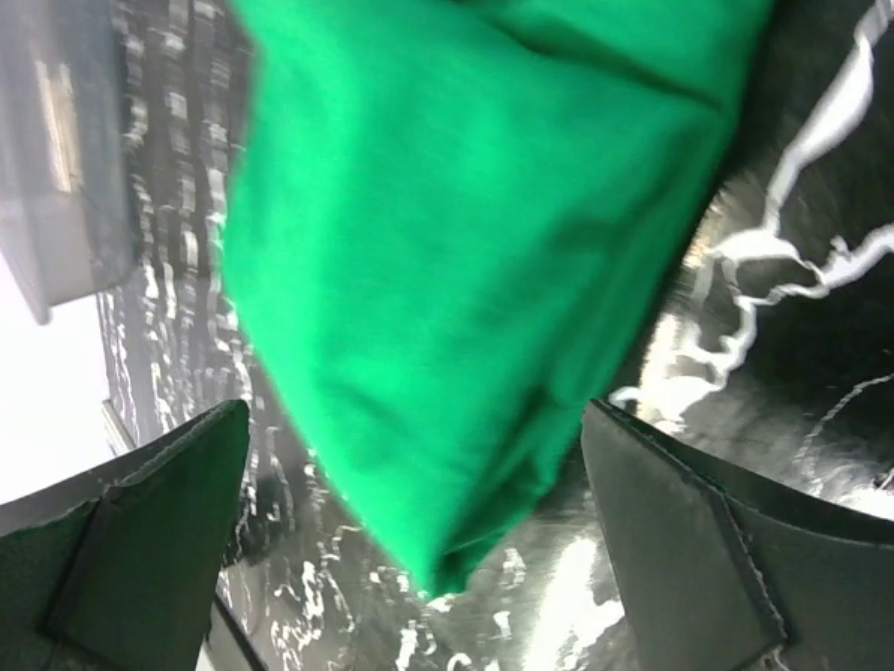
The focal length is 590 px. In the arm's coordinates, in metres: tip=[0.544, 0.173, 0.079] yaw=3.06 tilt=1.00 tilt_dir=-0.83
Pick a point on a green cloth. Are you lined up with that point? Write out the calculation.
Green cloth: pixel (476, 169)
Spot straight below the gripper: (480, 388)
Error right in the image ≈ -0.002 m
Error up in the image ≈ 0.059 m
Image right, in the arm's axes = (cos(yaw), sin(yaw)) = (cos(3.06), sin(3.06)) = (-0.997, 0.082)
Image up, in the arm's axes = (-sin(yaw), cos(yaw)) = (-0.082, -0.997)
Move = error right × image right + error up × image up = -0.002 × (-0.997, 0.082) + 0.059 × (-0.082, -0.997) = (-0.003, -0.059) m
New position = tip + move = (0.544, 0.173) + (-0.003, -0.059) = (0.541, 0.114) m
Length of the move = √((-0.003)² + (-0.059)²) = 0.059 m
Lined up (within 0.02 m)? 0.059 ≥ 0.02, so no
